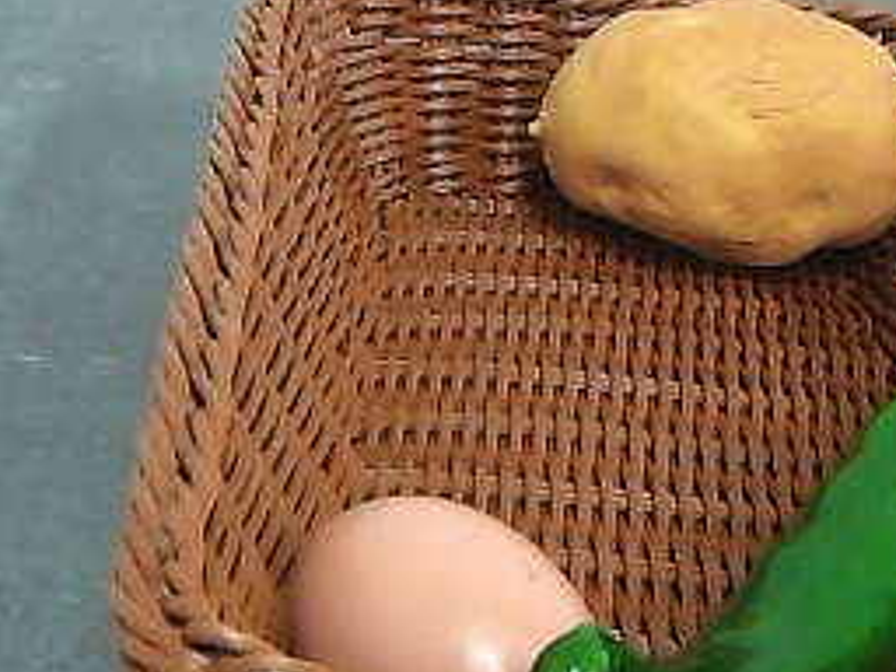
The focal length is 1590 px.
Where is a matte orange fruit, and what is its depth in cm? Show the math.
Pixel: (726, 124)
Edge pixels: (685, 251), (783, 0)
Span in pixels = √((783 - 685)² + (251 - 0)²) = 269 px
True span ≈ 6.7 cm
Depth = focal length × true span / span in pixels = 1590 × 6.7 / 269 = 39.6 cm
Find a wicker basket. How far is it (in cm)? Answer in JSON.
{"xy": [267, 285], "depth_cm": 30.6}
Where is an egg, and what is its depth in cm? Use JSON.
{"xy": [435, 603], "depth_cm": 24.4}
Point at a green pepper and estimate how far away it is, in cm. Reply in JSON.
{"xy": [841, 565], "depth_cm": 27.9}
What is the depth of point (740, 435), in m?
0.357
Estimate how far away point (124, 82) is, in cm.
51.1
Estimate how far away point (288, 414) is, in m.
0.300
